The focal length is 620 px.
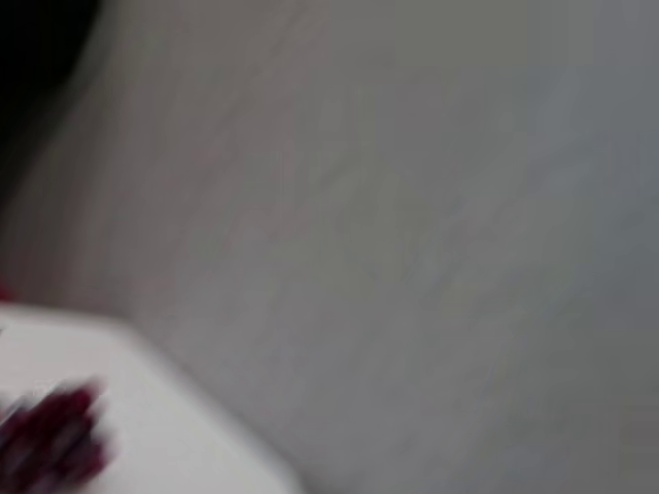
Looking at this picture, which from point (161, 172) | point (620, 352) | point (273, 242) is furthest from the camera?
point (161, 172)

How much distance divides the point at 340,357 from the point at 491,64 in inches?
10.97

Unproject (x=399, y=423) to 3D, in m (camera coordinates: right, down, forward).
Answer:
(0.052, 0.146, 0.520)

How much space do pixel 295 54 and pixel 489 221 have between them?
10.27 inches

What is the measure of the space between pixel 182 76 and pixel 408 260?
347 millimetres

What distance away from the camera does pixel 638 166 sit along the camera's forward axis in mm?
440

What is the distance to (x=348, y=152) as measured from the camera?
569mm

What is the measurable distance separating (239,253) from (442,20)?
292 millimetres

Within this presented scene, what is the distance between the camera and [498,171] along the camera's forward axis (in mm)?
492

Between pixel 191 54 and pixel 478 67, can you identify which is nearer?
pixel 478 67

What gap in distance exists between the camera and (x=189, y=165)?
2.233 ft

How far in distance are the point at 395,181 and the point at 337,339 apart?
0.15 metres

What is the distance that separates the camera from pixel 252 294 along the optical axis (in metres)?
0.62

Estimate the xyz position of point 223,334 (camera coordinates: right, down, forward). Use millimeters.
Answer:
(-114, 88, 634)

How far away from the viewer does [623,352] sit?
437 millimetres

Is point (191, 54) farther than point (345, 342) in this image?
Yes

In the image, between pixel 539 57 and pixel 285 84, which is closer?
pixel 539 57

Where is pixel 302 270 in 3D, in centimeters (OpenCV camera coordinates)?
(-3.2, 2.1, 58.8)

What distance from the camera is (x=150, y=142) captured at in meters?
0.72

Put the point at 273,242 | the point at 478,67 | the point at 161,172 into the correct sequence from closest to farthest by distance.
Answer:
1. the point at 478,67
2. the point at 273,242
3. the point at 161,172

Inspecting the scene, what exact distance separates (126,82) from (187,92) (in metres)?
0.11

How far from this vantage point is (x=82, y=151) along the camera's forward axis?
0.78 metres

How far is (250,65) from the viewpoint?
64.0cm
